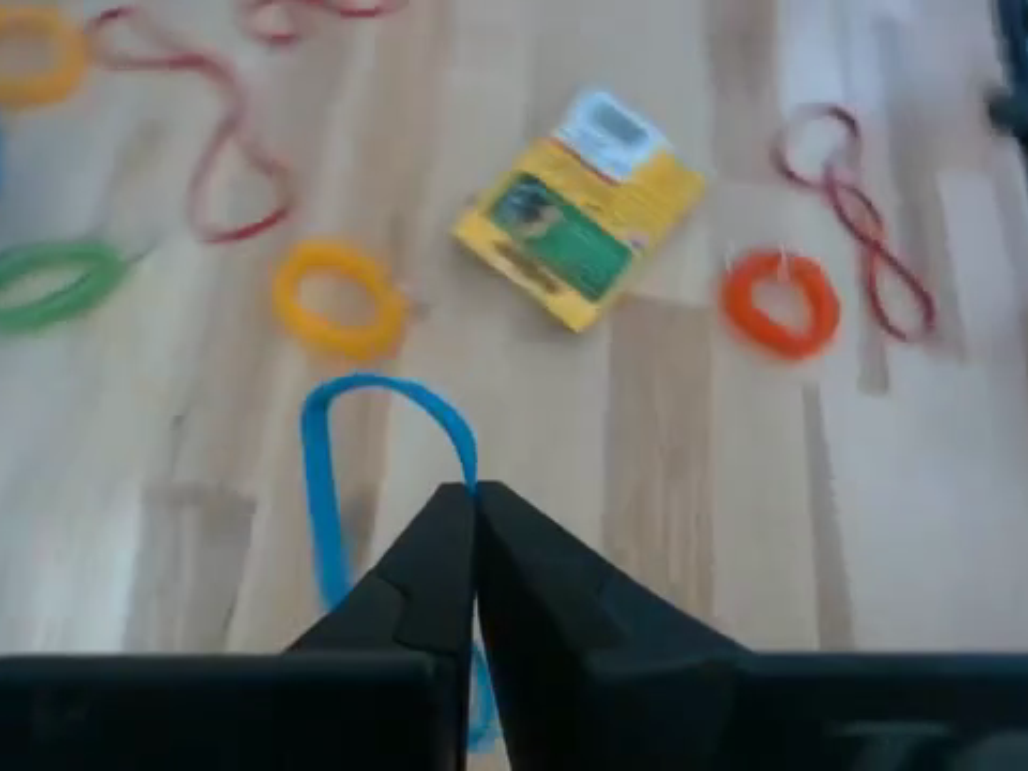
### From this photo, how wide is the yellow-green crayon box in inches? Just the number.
2.8

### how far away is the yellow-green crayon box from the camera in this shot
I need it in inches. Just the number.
12.0

